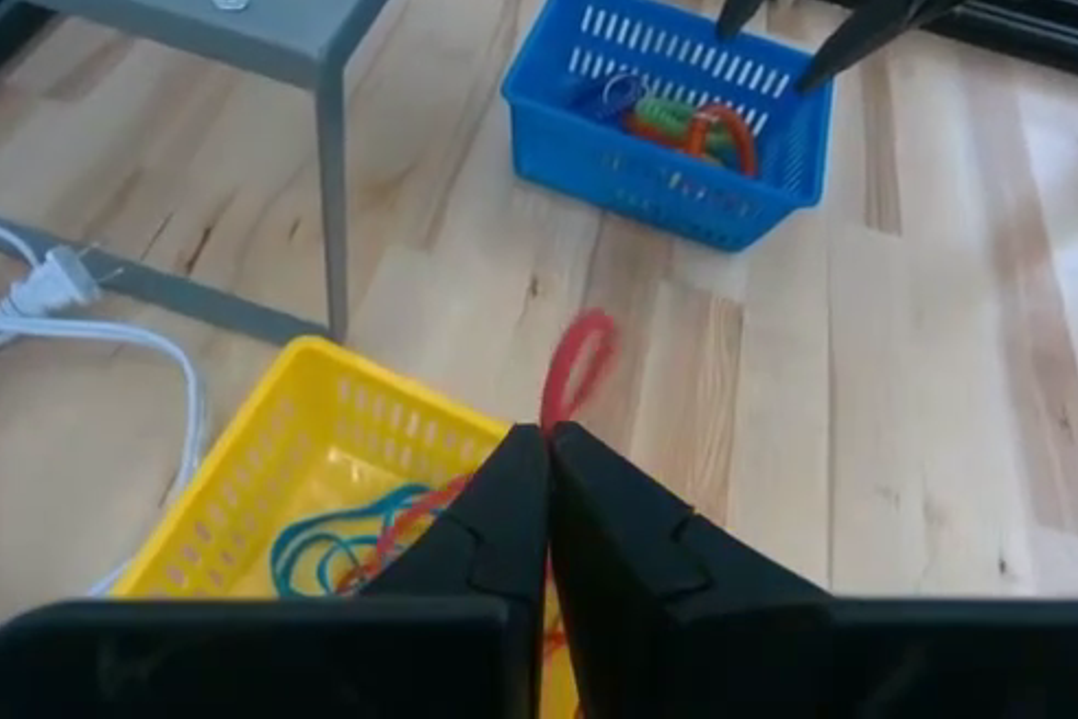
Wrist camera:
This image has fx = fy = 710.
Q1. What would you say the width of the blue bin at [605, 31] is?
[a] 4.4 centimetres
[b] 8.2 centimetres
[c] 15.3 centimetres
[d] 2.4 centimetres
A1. c

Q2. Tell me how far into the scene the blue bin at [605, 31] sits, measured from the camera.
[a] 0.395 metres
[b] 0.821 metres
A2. a

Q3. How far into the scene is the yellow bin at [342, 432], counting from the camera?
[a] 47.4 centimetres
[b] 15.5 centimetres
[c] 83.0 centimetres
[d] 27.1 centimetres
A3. d

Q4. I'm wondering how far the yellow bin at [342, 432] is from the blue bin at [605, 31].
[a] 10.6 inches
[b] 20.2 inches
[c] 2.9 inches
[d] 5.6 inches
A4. a

